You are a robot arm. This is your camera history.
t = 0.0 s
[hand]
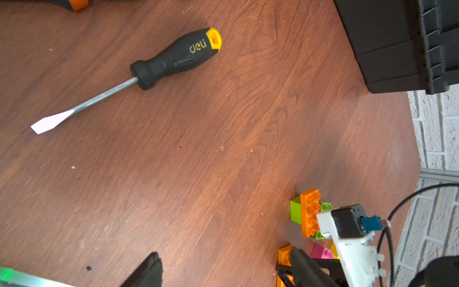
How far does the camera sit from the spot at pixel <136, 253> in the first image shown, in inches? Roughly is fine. 7 inches
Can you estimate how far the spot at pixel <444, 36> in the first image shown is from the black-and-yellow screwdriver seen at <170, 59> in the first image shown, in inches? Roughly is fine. 16 inches
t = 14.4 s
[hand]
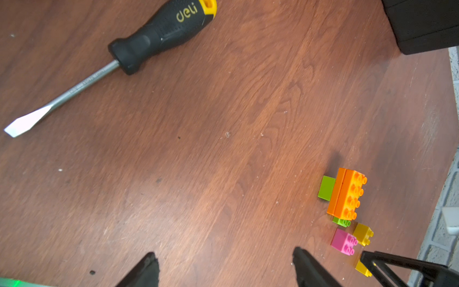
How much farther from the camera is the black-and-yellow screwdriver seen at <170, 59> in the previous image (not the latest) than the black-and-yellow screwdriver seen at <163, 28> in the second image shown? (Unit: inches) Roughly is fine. 1 inch
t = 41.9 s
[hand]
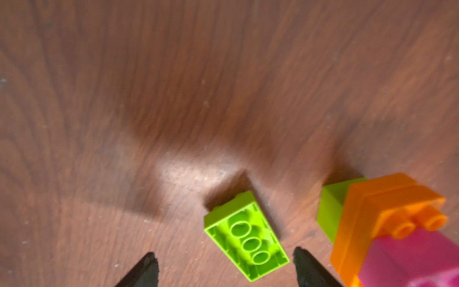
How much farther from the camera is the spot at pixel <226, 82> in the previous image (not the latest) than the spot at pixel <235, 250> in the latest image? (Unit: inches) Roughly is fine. 2 inches
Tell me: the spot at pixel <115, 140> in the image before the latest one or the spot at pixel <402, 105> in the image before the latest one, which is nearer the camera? The spot at pixel <115, 140> in the image before the latest one
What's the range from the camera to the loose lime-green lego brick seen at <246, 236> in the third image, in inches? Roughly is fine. 5 inches
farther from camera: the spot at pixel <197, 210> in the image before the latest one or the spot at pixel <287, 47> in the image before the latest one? The spot at pixel <287, 47> in the image before the latest one
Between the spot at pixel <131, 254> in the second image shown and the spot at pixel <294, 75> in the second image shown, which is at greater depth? The spot at pixel <294, 75> in the second image shown
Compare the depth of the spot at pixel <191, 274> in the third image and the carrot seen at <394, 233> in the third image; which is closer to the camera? The carrot seen at <394, 233> in the third image
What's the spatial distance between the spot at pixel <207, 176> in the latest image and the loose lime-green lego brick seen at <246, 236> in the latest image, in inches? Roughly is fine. 2 inches
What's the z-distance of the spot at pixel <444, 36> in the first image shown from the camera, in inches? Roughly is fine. 11 inches
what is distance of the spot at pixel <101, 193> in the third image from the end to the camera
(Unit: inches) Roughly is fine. 6 inches
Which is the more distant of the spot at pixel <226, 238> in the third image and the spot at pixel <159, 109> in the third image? The spot at pixel <226, 238> in the third image
